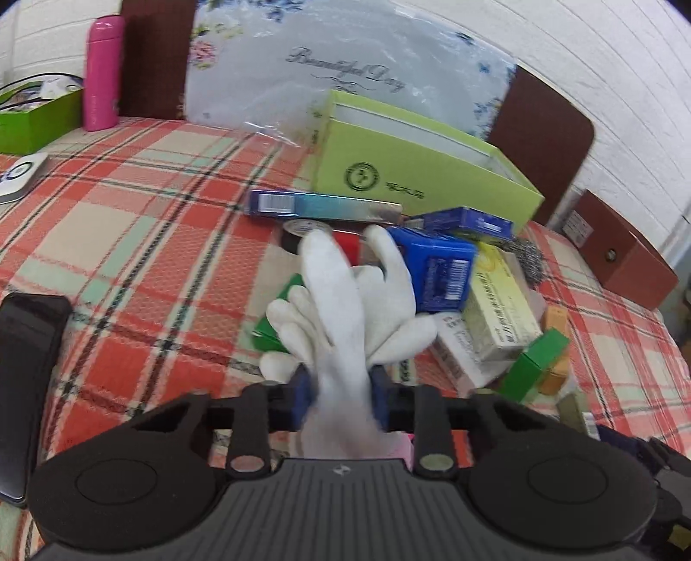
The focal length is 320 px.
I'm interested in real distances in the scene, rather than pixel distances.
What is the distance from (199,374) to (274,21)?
45.2 centimetres

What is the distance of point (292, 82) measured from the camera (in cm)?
39.2

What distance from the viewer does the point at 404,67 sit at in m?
0.370

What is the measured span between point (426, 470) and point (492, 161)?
1.660 ft

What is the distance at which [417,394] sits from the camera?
9.3 centimetres

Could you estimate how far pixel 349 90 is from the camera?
1.315ft

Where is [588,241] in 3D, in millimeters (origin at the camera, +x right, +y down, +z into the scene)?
(464, -95, 464)

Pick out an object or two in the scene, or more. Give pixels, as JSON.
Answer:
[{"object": "green tray", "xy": [39, 117]}]

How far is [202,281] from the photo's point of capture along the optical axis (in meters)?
0.218

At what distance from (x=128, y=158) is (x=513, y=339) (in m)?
0.437

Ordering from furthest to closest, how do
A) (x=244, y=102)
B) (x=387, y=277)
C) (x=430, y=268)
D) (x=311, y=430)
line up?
1. (x=244, y=102)
2. (x=430, y=268)
3. (x=387, y=277)
4. (x=311, y=430)

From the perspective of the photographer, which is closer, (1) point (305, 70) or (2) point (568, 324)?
(2) point (568, 324)

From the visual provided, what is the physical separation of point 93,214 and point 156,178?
0.275 feet

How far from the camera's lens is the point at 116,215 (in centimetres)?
23.3

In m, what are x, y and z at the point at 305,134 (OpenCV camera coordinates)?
(-0.054, -0.244, 0.452)

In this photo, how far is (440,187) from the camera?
12.93 inches

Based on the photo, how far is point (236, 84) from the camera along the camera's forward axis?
1.274ft

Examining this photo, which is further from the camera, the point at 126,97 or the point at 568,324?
the point at 126,97
